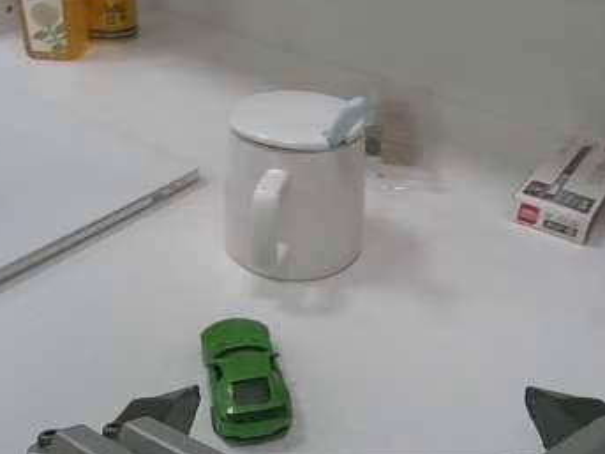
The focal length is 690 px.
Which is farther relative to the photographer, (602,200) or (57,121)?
(57,121)

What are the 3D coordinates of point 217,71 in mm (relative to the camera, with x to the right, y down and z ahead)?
(-91, -166, 749)

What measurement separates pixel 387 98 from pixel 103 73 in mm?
295

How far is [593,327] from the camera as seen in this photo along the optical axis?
16.16 inches

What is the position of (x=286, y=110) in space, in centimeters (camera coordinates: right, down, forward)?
(-1.0, -7.2, 42.8)

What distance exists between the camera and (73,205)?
0.484 m

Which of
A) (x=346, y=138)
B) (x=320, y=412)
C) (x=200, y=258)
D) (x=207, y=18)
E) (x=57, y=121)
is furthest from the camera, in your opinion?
(x=207, y=18)

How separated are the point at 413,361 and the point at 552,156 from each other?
267 mm

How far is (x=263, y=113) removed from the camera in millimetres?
422

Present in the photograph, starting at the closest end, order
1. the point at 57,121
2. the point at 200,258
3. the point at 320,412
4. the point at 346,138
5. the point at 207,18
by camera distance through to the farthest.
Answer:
the point at 320,412, the point at 346,138, the point at 200,258, the point at 57,121, the point at 207,18

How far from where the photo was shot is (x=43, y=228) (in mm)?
457

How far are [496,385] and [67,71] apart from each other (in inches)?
21.94

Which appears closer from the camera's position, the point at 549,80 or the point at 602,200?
the point at 602,200

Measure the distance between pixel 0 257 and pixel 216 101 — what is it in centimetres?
30.3

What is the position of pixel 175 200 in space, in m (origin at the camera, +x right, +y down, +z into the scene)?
(-0.093, -0.019, 0.515)

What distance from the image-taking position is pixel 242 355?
0.344 m

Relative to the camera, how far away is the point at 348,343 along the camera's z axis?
0.391 metres

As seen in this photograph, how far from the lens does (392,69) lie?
74.0cm

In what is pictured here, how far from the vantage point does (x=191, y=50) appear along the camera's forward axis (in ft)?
2.621

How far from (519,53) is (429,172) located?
0.178m

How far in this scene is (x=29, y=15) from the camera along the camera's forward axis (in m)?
0.723

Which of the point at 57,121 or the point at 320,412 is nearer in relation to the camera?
the point at 320,412

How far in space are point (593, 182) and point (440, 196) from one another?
118 millimetres
